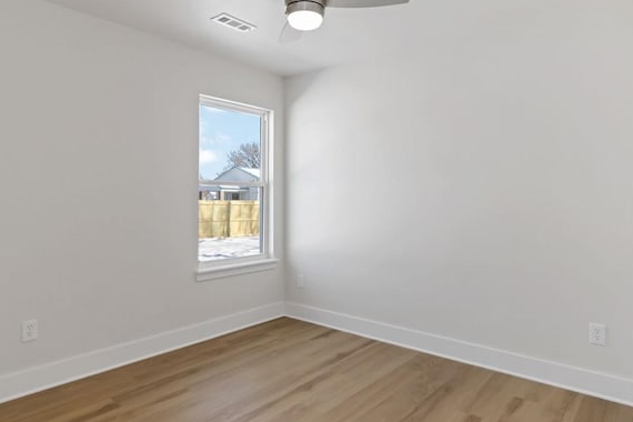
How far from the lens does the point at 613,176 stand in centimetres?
276

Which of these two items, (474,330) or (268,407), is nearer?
(268,407)

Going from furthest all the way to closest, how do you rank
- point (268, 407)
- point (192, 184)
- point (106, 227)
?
point (192, 184) → point (106, 227) → point (268, 407)

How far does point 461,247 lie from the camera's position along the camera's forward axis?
3.38 m

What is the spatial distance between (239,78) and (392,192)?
70.8 inches

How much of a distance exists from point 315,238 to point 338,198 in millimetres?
487

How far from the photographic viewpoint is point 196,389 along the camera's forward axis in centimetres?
277

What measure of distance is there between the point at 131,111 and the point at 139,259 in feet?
3.74

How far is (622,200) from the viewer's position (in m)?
2.74

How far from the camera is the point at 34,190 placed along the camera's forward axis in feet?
8.83

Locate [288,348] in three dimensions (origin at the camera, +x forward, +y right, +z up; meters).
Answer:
(3.54, -0.24, -1.15)

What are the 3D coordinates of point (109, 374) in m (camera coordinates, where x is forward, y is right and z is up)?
(2.96, -1.47, -1.16)

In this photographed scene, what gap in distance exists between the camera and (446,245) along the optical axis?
3.45 m

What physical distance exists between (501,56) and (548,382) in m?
2.35

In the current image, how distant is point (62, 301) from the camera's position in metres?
2.84

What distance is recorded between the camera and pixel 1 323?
8.41 feet

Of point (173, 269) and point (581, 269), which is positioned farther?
point (173, 269)

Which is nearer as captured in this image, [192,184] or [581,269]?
[581,269]

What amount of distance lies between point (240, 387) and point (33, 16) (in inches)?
109

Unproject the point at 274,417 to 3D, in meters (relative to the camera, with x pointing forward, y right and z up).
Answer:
(2.45, -0.24, -1.20)

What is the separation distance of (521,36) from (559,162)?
95 cm

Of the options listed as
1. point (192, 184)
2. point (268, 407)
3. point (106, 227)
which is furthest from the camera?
point (192, 184)

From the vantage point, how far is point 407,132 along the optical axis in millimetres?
3660
